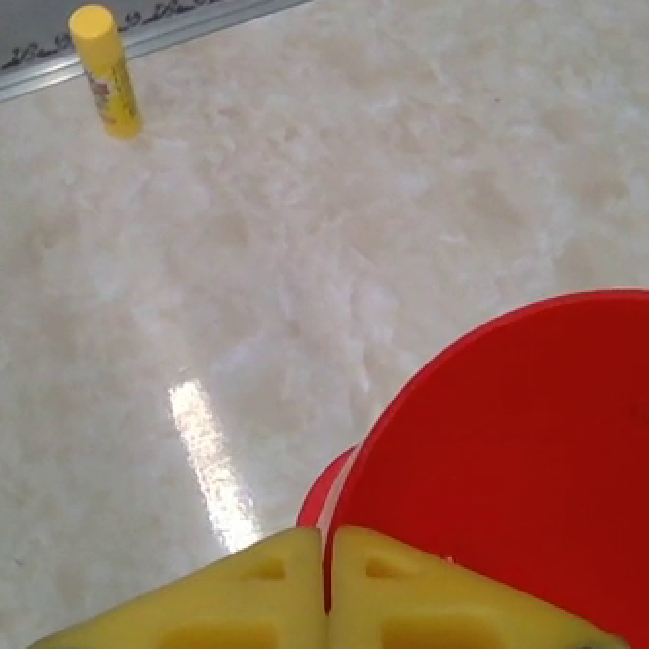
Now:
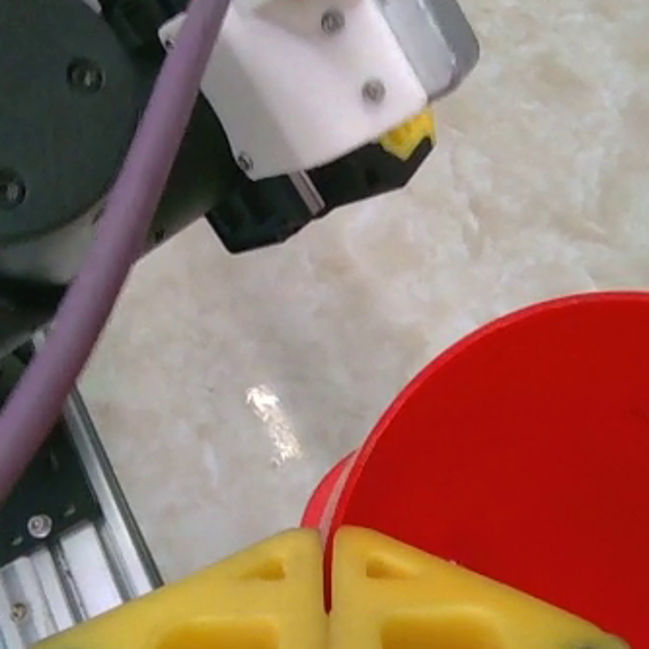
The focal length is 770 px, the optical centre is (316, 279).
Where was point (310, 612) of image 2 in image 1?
on the gripper
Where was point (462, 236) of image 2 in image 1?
[348, 399]
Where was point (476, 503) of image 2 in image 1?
moved
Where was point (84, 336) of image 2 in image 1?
moved
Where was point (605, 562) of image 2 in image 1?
moved
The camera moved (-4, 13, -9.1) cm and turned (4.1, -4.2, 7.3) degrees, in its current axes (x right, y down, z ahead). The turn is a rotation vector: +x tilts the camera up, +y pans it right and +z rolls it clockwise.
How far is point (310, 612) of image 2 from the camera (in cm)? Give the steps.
In image 1: it moves with the camera, so can't triangulate
Estimated depth ≈ 7.0 cm
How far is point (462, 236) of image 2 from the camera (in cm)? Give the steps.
In image 1: (348, 399)
Lens distortion: small
With the camera's turn undone = (348, 399) rotated by (-4.1, 4.2, -7.3) degrees = (424, 448)
Disparity in y = 448 - 236 = 212 px
Pixels from centre = 448 - 279 = 169 px
Depth = (focal length × move down - pixels from centre × move ahead) / disparity = (770 × 13 - 169 × (-9.1)) / 212 = (10010 - (-1537.9)) / 212 = 11547.9 / 212 = 54.5 cm
